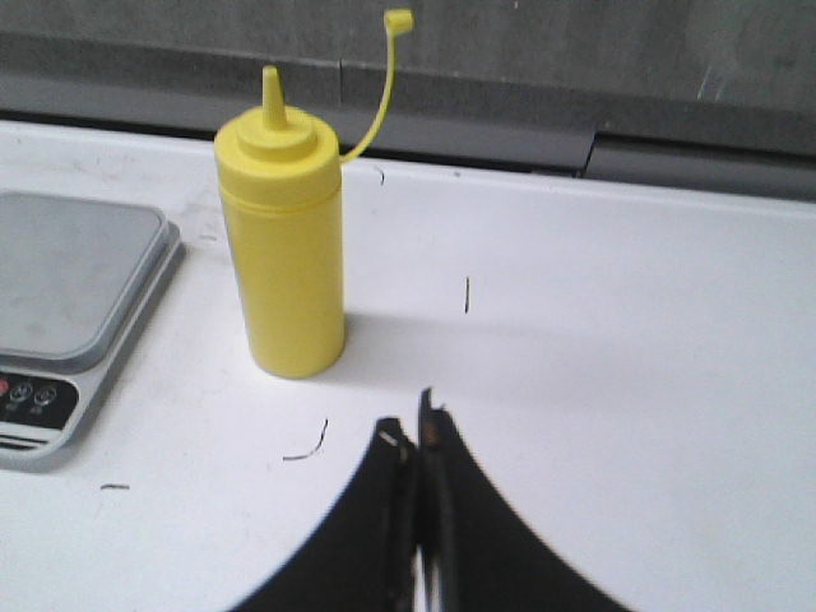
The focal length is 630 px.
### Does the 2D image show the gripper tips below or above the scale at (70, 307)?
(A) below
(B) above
A

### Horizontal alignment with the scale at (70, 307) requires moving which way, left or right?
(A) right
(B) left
B

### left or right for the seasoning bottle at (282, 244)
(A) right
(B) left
B

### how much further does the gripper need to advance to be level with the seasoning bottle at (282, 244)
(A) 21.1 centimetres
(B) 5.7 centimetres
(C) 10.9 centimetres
A

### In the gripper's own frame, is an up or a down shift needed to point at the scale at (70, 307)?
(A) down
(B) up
A

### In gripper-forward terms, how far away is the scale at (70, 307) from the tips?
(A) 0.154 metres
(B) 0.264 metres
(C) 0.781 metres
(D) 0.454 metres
B

